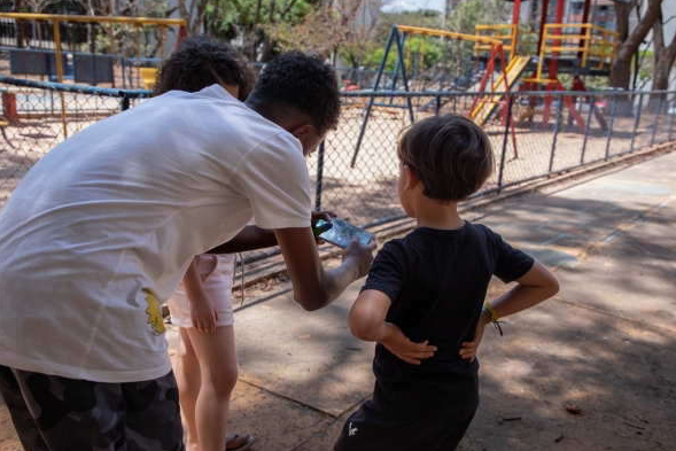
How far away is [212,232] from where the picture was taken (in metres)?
1.50

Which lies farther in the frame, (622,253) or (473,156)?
(622,253)

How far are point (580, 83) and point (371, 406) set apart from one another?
673 inches

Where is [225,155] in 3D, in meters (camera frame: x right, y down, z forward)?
(-0.24, -0.15, 1.39)

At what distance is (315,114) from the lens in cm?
176

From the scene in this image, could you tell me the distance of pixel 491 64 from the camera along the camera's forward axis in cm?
1286

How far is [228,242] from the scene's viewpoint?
1.99 m

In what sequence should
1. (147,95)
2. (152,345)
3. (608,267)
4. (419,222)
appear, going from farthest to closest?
(608,267) → (147,95) → (419,222) → (152,345)

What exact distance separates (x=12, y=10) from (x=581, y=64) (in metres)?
26.0

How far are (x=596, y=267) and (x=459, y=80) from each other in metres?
16.5

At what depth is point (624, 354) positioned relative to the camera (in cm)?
353

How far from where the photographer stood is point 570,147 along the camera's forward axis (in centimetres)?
1351

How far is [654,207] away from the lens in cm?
757

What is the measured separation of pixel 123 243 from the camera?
129 cm

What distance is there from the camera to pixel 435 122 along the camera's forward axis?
163 centimetres

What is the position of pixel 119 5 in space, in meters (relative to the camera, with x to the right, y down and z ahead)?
(-8.83, -8.92, 26.67)

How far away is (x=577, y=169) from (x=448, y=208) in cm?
933

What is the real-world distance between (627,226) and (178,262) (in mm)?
5979

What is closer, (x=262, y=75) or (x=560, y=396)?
(x=262, y=75)

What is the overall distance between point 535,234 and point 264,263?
2.70m

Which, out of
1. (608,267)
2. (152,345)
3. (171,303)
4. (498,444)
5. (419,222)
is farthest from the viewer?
(608,267)

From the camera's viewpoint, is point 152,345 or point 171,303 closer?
point 152,345

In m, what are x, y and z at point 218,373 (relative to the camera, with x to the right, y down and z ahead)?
(-0.39, 0.48, 2.13)
